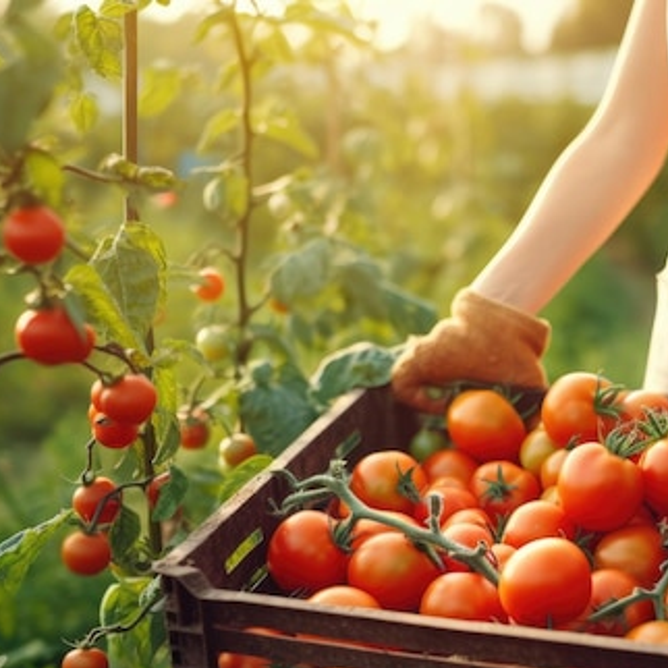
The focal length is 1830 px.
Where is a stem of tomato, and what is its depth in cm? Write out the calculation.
Pixel: (405, 527)
Edges: (291, 480), (498, 571)
Span in the image = √((498 - 291)² + (571 - 480)²) = 226 px
Physical span ≈ 17.1 cm
Distance = focal length × physical span / span in the image = 1830 × 17.1 / 226 = 138.5 cm
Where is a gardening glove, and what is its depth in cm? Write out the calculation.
Pixel: (471, 351)
Edges: (393, 378), (548, 326)
Span in the image = √((548 - 393)² + (378 - 326)²) = 163 px
Physical span ≈ 14.1 cm
Distance = focal length × physical span / span in the image = 1830 × 14.1 / 163 = 158.3 cm
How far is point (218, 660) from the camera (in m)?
1.277
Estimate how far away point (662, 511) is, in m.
1.400
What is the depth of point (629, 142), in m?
1.693
